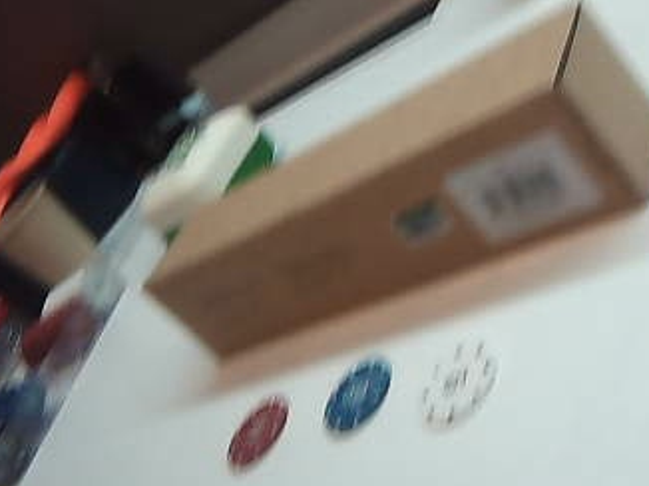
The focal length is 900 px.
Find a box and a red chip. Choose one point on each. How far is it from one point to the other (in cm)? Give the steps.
Box: at (530, 144), depth ≈ 36.8 cm
Red chip: at (259, 429), depth ≈ 45.2 cm
Offset in the image plane ≈ 18.5 cm
Depth offset = 45.2 − 36.8 = 8.4 cm
Total distance = √(offset in the image plane² + depth offset²) = √(18.5² + 8.4²) = 20.3 cm
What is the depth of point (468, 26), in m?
0.66
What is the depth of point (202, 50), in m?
1.02
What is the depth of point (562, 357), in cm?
34.0
